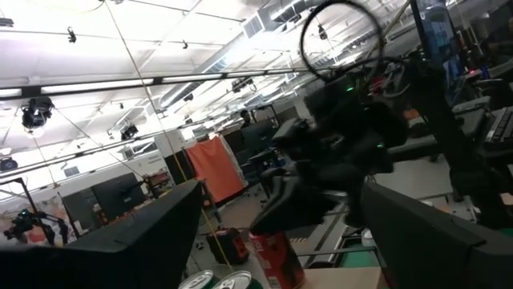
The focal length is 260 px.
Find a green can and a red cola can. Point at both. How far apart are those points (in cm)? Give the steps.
Green can: pixel (243, 277), depth ≈ 29.1 cm
Red cola can: pixel (275, 253), depth ≈ 42.6 cm
Gap in the image plane ≈ 5.3 cm
Depth gap = 42.6 − 29.1 = 13.5 cm
Total distance = √(gap in the image plane² + depth gap²) = √(5.3² + 13.5²) = 14.5 cm
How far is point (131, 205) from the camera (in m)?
3.051
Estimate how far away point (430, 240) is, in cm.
6.9
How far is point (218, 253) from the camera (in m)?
3.143
